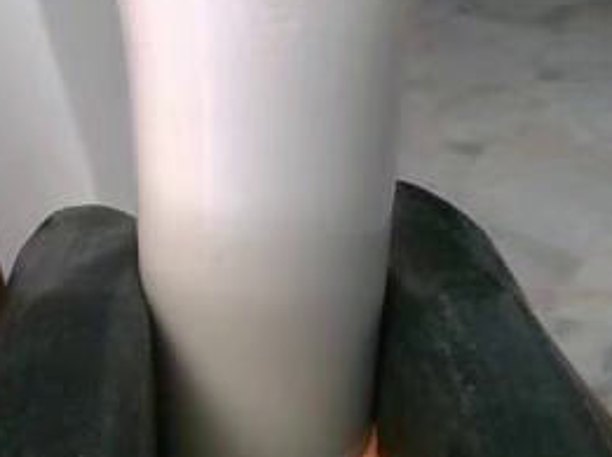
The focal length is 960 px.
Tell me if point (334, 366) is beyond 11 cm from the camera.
No.
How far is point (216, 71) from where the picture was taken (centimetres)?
6 cm.
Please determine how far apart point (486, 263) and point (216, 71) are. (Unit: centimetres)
3 cm.
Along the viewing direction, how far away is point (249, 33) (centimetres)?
6 cm.
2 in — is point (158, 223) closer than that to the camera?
No.
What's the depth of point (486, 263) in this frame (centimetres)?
8 cm.
